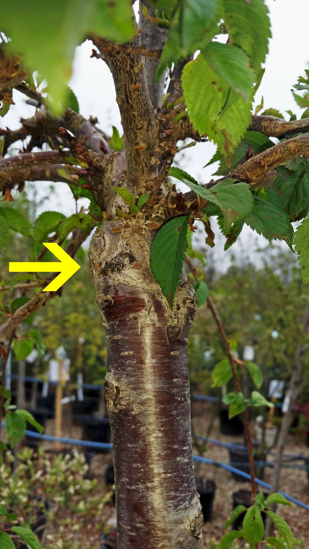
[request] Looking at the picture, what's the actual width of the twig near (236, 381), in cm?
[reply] The estimated width of the twig near (236, 381) is 0.5cm.
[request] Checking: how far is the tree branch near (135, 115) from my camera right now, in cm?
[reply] From the lens, the tree branch near (135, 115) is about 45.5cm away.
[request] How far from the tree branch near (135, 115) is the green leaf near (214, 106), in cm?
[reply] The Euclidean distance from the green leaf near (214, 106) to the tree branch near (135, 115) measures 11.9cm.
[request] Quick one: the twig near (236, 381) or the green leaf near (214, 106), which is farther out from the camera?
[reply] Checking the green leaf near (214, 106) against the twig near (236, 381), the farther from the camera turns out to be the twig.
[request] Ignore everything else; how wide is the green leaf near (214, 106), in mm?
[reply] The estimated width of the green leaf near (214, 106) is 43mm.
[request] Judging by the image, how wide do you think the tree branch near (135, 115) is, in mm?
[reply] To fit around the tree branch near (135, 115), the fingers should spread 26mm.
